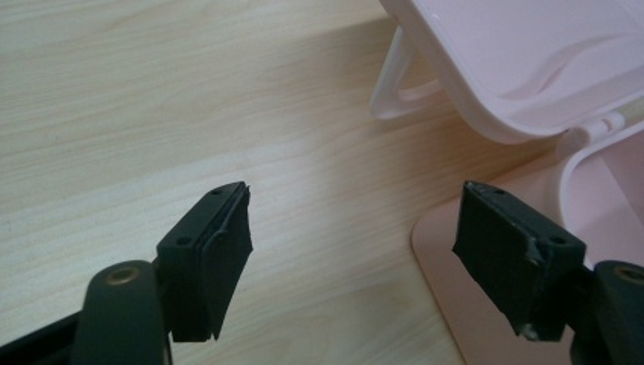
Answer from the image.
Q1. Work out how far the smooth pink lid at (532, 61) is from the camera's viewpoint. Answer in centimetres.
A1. approximately 16.8 cm

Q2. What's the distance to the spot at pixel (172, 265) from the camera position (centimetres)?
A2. approximately 6.6 cm

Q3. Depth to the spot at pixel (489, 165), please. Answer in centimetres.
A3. approximately 26.4 cm

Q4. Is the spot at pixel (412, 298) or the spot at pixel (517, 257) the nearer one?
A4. the spot at pixel (517, 257)

